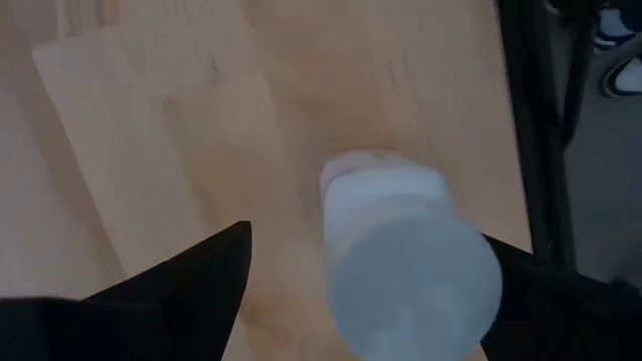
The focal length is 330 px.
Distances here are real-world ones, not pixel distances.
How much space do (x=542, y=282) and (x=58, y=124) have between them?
19.0cm

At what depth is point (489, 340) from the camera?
8.4 centimetres

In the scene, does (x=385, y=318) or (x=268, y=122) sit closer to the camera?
(x=385, y=318)

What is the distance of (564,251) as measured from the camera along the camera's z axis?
168 mm

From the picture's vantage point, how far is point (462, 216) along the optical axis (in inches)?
6.41

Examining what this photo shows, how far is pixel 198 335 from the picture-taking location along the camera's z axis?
7.0 centimetres

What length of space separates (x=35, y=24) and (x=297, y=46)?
11.2 centimetres

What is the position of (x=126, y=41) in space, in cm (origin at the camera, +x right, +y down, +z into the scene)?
(-8.6, -6.2, 14.1)

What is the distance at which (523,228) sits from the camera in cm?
16.6

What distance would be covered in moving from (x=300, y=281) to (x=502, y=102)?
13.1cm

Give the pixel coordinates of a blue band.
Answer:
[406,255]

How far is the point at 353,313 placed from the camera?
7.8 cm

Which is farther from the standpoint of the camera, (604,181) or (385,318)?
(604,181)

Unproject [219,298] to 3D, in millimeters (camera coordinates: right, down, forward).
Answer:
(-26, 28, 80)

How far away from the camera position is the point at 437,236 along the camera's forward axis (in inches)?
2.96

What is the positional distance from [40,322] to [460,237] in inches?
2.94

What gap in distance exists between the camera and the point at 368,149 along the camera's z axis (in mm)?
153

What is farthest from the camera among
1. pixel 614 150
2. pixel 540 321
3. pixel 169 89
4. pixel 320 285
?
pixel 614 150
